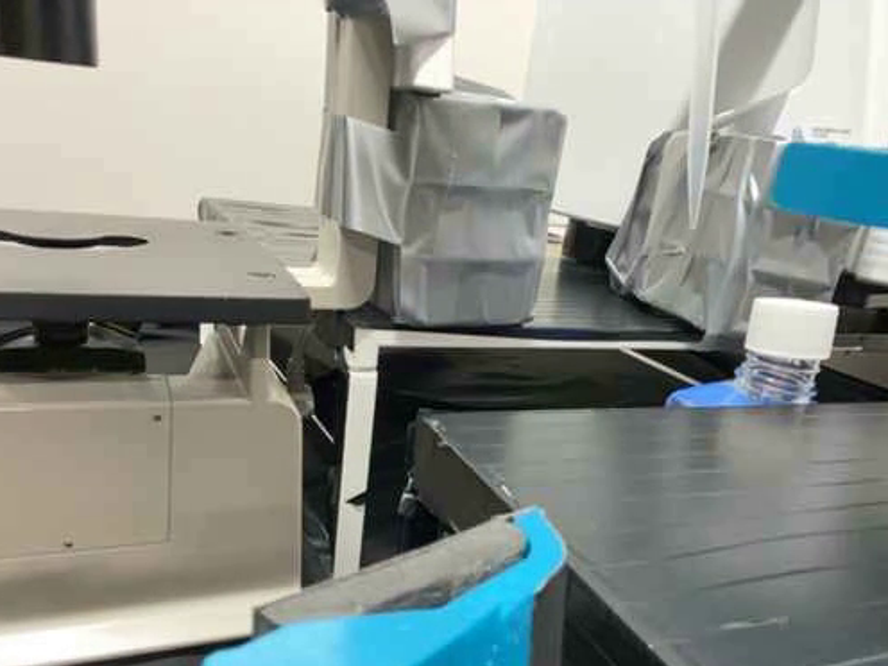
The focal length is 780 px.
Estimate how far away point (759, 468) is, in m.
0.276
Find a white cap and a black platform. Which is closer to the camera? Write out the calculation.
White cap: at (792, 330), depth ≈ 36.3 cm
Black platform: at (795, 607), depth ≈ 19.4 cm
Compare the depths: 19.4 < 36.3
Closer: black platform
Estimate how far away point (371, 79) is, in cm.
36.3
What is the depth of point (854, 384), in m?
0.559
